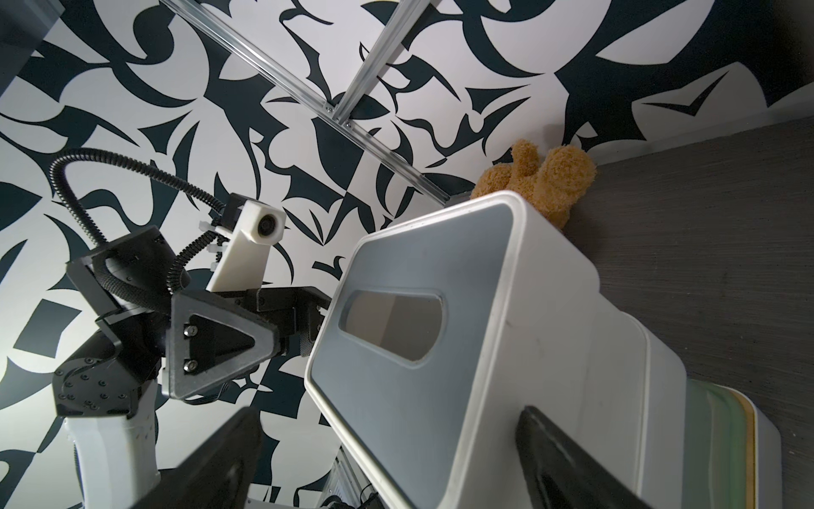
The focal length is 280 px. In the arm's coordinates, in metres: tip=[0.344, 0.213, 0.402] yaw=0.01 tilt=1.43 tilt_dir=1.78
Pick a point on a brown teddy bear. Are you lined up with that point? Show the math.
Brown teddy bear: pixel (552, 184)
Going straight down, the gripper lands at: (435, 434)
Error right in the picture ≈ 0.061 m
Error up in the picture ≈ 0.335 m
Picture right, in the arm's axes = (cos(yaw), sin(yaw)) = (cos(0.01), sin(0.01)) = (1.000, 0.010)
Picture up, in the arm's axes = (-sin(yaw), cos(yaw)) = (-0.010, 1.000)
Move = error right * picture right + error up * picture up = 0.061 * (1.000, 0.010) + 0.335 * (-0.010, 1.000) = (0.058, 0.336) m
New position = tip + move = (0.344, 0.213) + (0.058, 0.336) = (0.402, 0.549) m
Distance to move = sqrt(0.058^2 + 0.336^2) = 0.341 m
Lined up (within 0.02 m)? 0.341 >= 0.02, so no
